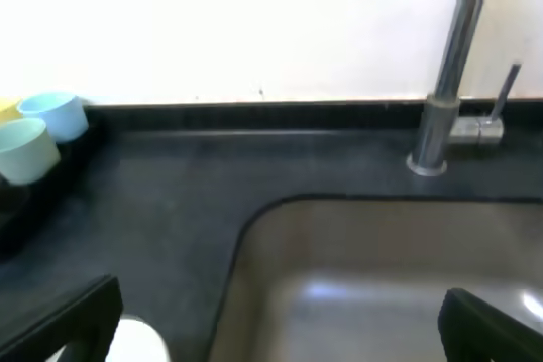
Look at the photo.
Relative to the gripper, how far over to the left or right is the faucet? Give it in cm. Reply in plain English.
16.0 centimetres right, roughly.
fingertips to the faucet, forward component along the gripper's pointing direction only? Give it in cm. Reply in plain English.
The faucet is 27.1 centimetres ahead.
